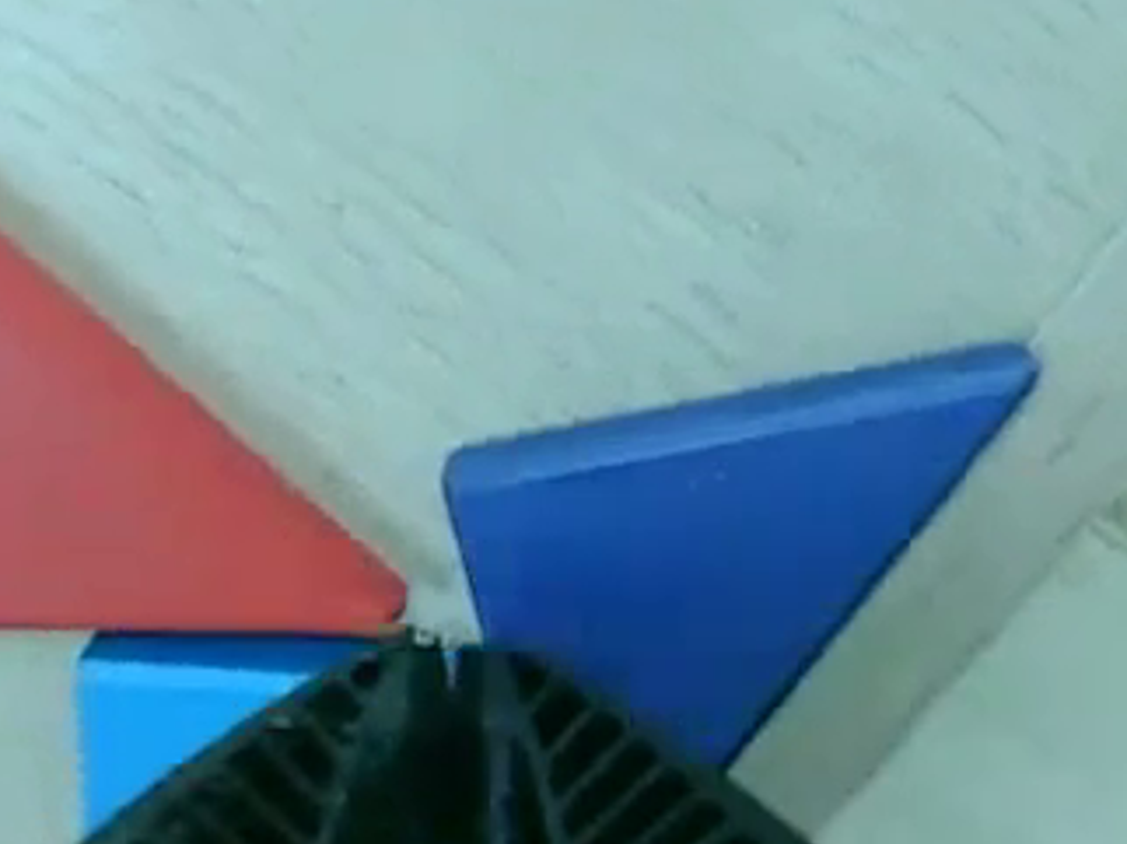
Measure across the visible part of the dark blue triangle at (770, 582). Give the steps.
Actual size ≈ 2.7 cm
Edges: (734, 394), (791, 687)
Size in pixels = √((791 - 734)² + (687 - 394)²) = 298 px
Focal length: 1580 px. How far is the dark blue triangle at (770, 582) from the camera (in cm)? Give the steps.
Depth = focal length × actual size / size in pixels = 1580 × 2.7 / 298 = 14.3 cm
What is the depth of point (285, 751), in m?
0.115
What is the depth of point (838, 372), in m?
0.136
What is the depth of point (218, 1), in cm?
12.7
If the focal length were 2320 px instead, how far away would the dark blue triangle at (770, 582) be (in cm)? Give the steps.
Depth = focal length × actual size / size in pixels = 2320 × 2.7 / 298 = 21.0 cm
